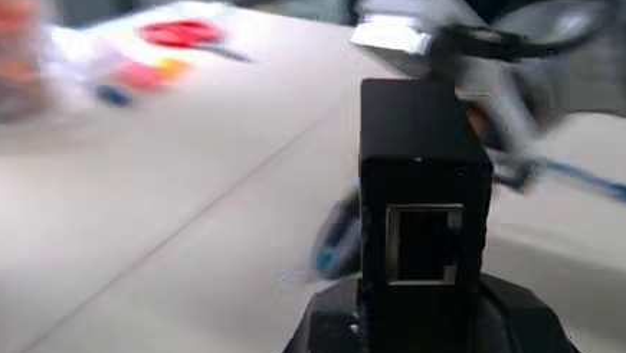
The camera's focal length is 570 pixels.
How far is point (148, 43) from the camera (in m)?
0.61
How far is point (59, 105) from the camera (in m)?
0.44
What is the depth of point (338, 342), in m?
0.07
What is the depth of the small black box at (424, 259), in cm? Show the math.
Physical size ≈ 1.8 cm
Edges: (363, 259), (481, 259)
Size in the image = 481 − 363 = 118 px
Distance from the camera = focal length × physical size / size in the image = 570 × 1.8 / 118 = 8.7 cm
